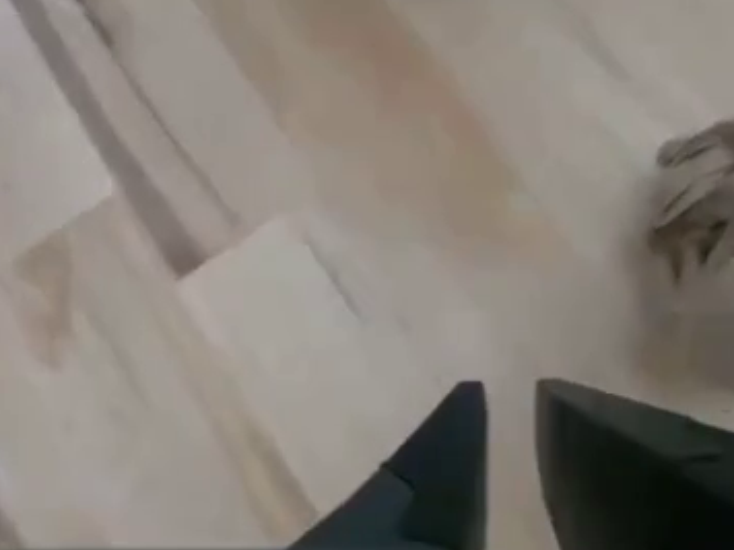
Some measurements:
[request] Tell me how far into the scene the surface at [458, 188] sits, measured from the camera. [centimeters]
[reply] ~17.2 centimeters.
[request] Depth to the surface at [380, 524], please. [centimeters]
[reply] ~6.3 centimeters.
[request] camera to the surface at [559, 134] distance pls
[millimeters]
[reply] ~171 millimeters.
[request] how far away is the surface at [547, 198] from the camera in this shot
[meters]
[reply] ~0.167 meters.
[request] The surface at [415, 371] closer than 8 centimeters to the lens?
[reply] Nope.
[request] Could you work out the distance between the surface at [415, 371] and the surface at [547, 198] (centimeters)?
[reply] ~5.5 centimeters.
